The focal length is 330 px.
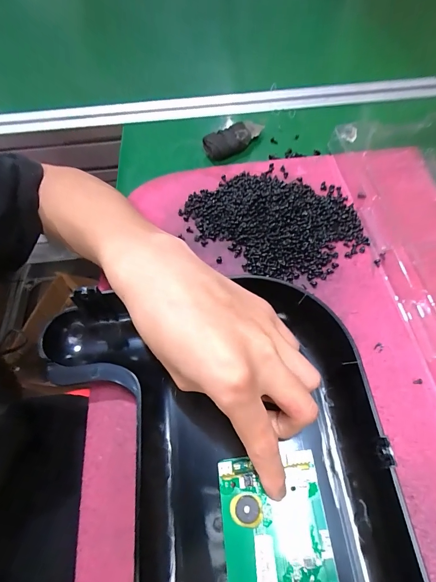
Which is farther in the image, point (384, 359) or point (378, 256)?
point (378, 256)

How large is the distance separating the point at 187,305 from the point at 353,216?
197 mm

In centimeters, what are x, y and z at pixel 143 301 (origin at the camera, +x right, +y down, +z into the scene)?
(-4.1, 0.6, 18.3)

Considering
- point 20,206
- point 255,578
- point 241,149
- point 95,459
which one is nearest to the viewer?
point 255,578

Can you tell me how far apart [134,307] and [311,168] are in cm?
24.7

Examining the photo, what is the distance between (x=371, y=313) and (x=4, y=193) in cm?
32.6

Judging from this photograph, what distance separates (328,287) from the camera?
26.8 centimetres

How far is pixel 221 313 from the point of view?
7.00 inches

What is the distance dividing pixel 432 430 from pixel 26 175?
1.268 ft

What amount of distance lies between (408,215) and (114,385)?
0.292m

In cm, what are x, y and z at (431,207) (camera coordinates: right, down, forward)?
(20.2, -7.8, 30.0)

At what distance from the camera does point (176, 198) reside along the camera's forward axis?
32.9 cm

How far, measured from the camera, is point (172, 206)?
0.326m

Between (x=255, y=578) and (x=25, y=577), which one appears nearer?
(x=255, y=578)

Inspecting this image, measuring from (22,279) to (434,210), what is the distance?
50.85 inches

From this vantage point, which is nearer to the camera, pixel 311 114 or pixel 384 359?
pixel 384 359

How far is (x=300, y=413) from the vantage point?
6.99 inches

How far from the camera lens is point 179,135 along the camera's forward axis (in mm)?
411

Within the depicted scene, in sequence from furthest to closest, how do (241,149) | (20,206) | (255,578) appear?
(241,149) > (20,206) > (255,578)

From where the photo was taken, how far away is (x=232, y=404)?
161 millimetres

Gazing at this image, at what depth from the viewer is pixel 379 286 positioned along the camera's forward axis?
0.264m

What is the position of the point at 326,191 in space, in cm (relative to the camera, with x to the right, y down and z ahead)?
(10.6, -9.6, 31.5)

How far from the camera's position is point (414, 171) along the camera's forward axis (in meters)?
0.317
